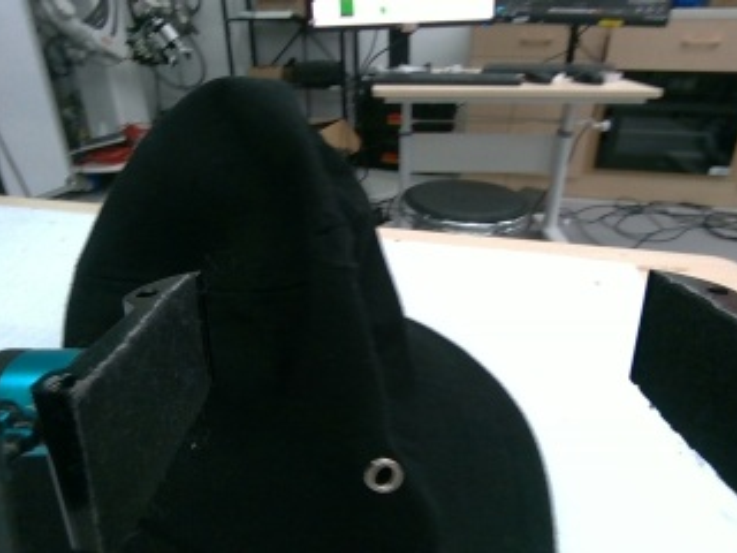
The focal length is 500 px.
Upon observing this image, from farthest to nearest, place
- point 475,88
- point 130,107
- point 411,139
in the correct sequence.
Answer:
point 130,107, point 411,139, point 475,88

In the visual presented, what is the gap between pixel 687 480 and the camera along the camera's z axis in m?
0.22

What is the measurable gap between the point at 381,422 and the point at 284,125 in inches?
3.57

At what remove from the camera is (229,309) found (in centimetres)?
16.8

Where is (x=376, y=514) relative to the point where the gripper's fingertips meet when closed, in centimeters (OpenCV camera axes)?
(-0.7, 5.3, 1.3)

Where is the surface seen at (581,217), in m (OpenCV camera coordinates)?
(0.998, -0.275, 2.339)

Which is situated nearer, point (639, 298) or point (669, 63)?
point (639, 298)

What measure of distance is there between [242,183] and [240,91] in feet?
0.10

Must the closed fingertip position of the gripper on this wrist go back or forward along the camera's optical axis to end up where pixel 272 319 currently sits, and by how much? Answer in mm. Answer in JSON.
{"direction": "forward", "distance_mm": 52}

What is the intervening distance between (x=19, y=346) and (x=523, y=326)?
32.1cm

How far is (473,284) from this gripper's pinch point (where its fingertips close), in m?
0.28

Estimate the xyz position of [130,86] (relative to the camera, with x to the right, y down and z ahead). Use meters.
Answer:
(-1.407, -1.123, 2.938)

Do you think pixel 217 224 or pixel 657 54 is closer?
pixel 217 224

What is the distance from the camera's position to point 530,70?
1621 mm

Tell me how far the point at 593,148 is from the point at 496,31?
0.74 metres

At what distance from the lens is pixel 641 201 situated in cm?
250.9

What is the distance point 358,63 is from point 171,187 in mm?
3256

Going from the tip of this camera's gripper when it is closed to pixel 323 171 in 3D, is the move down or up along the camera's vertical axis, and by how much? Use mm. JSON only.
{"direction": "up", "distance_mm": 37}

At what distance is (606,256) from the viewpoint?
45.6 centimetres

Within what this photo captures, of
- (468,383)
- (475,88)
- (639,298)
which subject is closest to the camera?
(468,383)

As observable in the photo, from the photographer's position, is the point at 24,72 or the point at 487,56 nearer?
the point at 24,72

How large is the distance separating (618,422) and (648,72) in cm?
253.1

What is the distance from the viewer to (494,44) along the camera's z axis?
2.39m

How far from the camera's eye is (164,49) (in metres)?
2.86

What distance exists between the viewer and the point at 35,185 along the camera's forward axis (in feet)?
6.83

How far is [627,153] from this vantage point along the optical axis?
8.062 feet

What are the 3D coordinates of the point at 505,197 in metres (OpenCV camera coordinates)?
(0.347, -0.201, 1.266)
